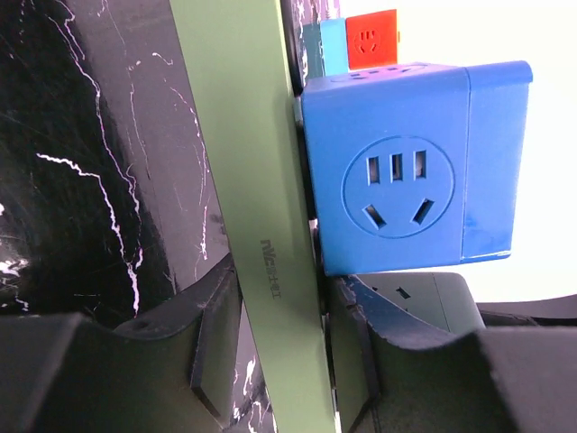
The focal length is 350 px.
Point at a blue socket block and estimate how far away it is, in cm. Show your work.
Location: (416, 144)
Edge pixels: (311, 176), (520, 155)
Apparent span = √((520 - 311)² + (176 - 155)²) = 210 px
Real span ≈ 5.8 cm
Depth = focal length · real span / apparent span = 350 · 5.8 / 210 = 9.7 cm
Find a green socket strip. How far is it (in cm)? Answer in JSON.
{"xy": [231, 40], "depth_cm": 9.3}
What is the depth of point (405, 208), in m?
0.105
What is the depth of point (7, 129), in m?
0.092
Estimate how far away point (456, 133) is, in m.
0.095
